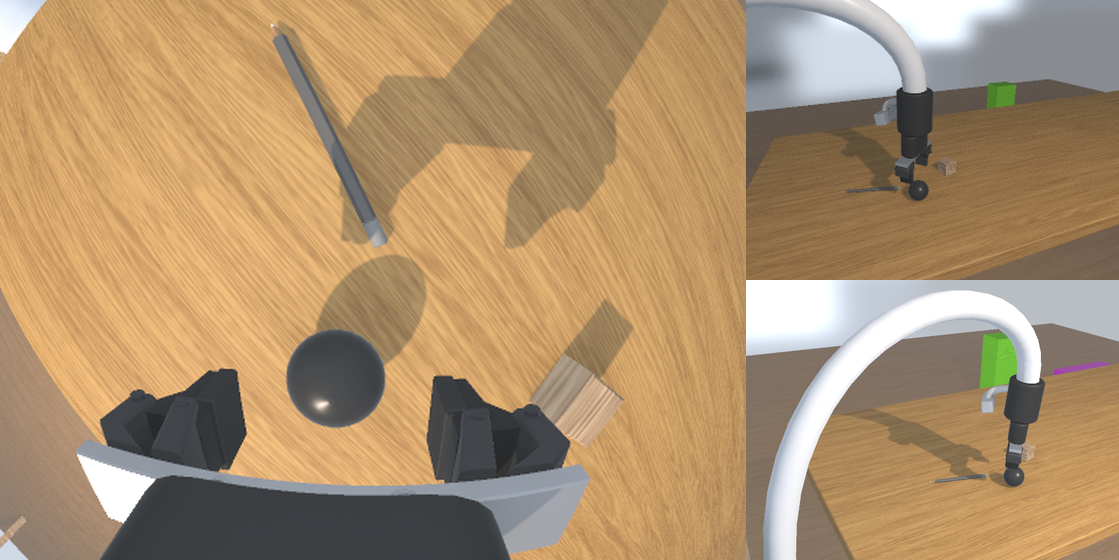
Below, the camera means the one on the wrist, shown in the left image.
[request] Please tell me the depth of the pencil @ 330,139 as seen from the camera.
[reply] 146 millimeters.
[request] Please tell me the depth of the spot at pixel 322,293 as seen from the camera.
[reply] 163 millimeters.
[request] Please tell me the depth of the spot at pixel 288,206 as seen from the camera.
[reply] 156 millimeters.
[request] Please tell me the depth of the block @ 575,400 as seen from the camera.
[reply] 141 millimeters.
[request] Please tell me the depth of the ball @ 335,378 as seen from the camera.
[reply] 126 millimeters.
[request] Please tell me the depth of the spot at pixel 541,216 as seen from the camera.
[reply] 159 millimeters.
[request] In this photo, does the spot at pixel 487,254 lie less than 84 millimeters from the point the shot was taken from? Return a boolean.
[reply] False
